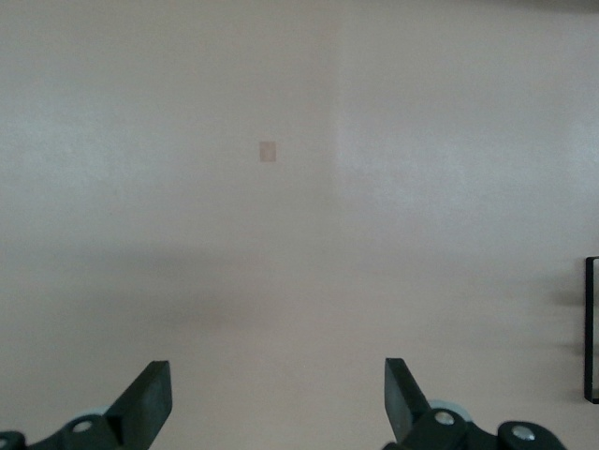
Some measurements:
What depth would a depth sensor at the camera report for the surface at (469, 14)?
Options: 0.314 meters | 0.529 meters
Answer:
0.529 meters
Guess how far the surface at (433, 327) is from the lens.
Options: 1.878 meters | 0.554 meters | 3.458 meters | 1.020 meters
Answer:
0.554 meters
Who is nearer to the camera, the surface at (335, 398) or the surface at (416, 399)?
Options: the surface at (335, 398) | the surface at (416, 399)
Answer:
the surface at (416, 399)
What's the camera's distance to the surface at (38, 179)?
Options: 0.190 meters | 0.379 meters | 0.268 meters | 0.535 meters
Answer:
0.535 meters
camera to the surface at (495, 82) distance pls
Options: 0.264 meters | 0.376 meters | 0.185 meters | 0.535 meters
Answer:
0.535 meters
